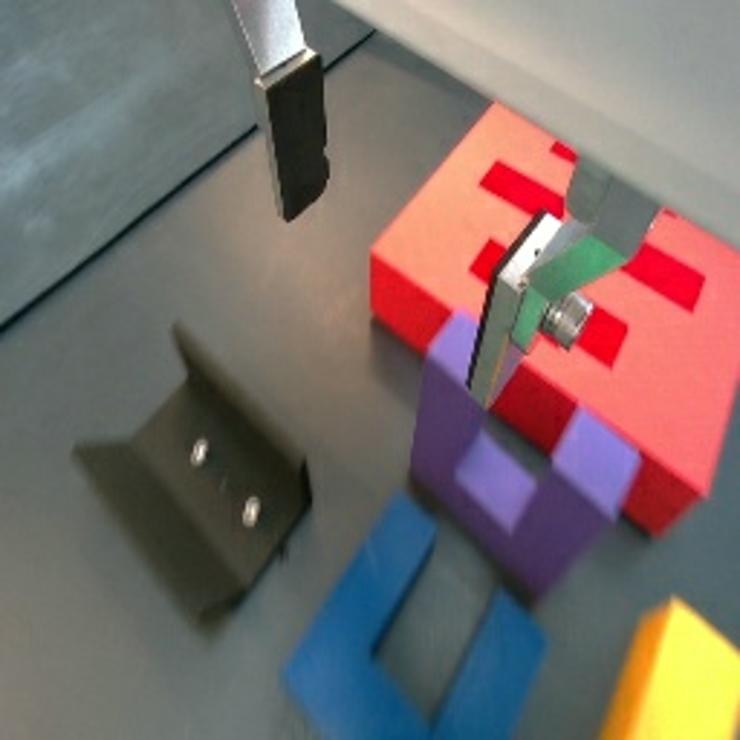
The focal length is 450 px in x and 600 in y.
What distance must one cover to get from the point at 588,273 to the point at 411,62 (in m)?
0.516

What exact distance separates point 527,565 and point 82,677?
0.255m

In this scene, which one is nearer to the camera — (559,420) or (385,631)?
(385,631)

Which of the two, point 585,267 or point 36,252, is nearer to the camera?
point 585,267

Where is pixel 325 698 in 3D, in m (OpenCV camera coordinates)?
(-0.018, 0.121, 0.219)

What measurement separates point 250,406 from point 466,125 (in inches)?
13.81

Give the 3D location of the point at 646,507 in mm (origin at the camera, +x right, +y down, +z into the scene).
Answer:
(173, 63, 272)

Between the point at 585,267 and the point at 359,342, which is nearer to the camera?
the point at 585,267

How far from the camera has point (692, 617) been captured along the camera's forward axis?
0.229 meters

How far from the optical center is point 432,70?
0.532 metres

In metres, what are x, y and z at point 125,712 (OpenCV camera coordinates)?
(-0.128, 0.140, 0.243)

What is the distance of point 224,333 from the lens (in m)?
0.358

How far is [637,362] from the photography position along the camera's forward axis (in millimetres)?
278

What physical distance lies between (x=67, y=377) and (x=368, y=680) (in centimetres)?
27.8

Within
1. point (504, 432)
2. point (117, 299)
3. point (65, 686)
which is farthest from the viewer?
point (117, 299)

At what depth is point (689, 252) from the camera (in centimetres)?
32.2

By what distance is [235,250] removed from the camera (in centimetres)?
40.0

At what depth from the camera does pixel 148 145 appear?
42.0 centimetres

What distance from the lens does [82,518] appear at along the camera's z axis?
0.290 meters

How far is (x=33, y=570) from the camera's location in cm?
27.6

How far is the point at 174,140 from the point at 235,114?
0.224 ft

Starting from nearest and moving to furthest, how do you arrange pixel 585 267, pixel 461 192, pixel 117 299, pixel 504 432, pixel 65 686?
pixel 585 267
pixel 65 686
pixel 504 432
pixel 461 192
pixel 117 299

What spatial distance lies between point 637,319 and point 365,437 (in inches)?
7.46
